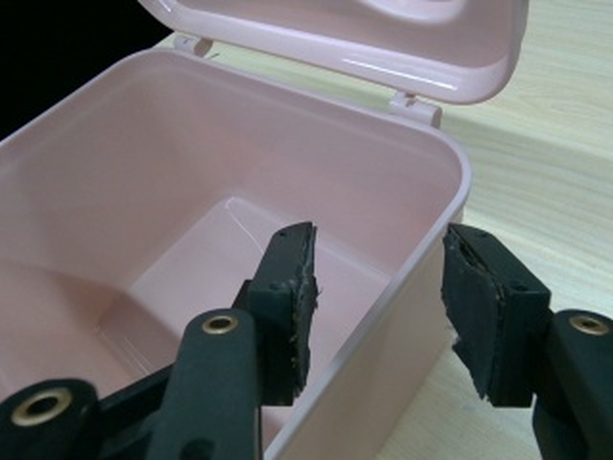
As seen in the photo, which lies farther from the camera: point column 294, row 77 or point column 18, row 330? point column 294, row 77
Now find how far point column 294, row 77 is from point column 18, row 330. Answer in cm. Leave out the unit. 31.2
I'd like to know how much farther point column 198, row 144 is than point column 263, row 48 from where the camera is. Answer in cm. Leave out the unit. 9.0
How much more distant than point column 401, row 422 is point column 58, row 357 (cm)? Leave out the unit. 6.4
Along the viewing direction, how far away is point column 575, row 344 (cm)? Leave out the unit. 5.9
